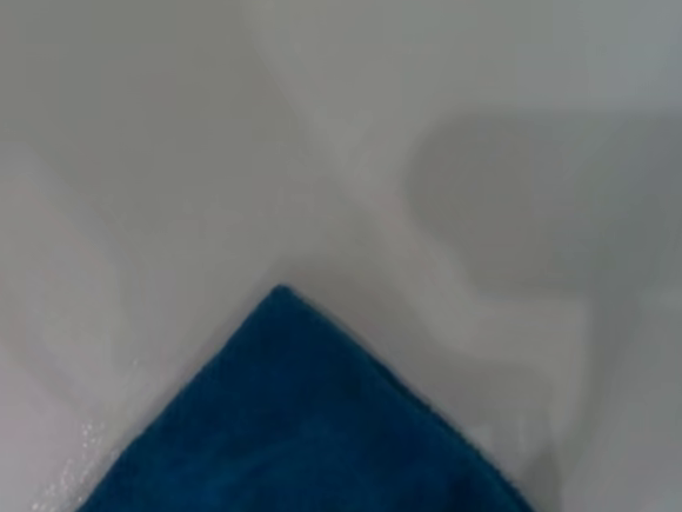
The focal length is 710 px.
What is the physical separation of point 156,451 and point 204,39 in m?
0.108

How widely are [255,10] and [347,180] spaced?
0.051 meters

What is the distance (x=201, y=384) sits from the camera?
0.188 m

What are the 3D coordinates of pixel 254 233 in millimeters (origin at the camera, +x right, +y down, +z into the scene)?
(-23, -6, 188)

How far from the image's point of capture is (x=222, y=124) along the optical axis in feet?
0.613

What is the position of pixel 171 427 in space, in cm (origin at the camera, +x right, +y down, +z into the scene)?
(-4.4, 4.5, 18.6)

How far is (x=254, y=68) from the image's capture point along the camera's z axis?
0.188 meters

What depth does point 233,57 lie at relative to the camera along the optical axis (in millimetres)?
187

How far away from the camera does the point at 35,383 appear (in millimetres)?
181

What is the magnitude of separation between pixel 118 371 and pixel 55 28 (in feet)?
0.291

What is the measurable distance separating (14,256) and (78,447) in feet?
0.168

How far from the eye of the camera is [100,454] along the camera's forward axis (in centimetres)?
18.3

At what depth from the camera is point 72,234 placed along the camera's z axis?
182 millimetres

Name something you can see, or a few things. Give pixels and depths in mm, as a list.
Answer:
- rag (303, 439): 192 mm

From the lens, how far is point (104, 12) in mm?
183
